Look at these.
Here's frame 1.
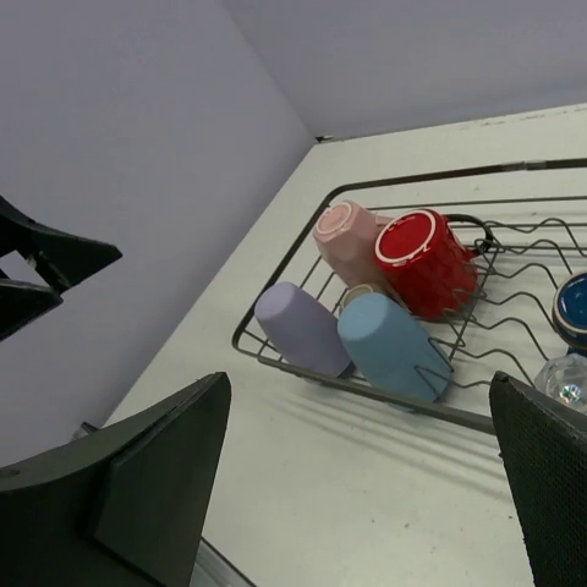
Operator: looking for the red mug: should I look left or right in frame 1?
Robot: right
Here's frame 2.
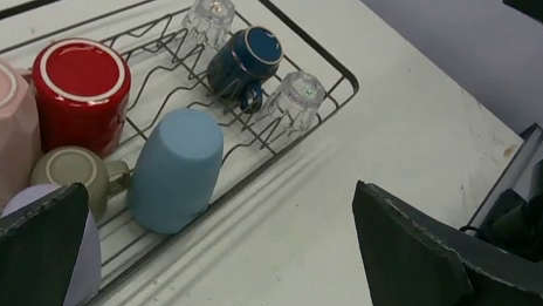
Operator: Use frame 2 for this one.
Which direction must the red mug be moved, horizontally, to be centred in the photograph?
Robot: right
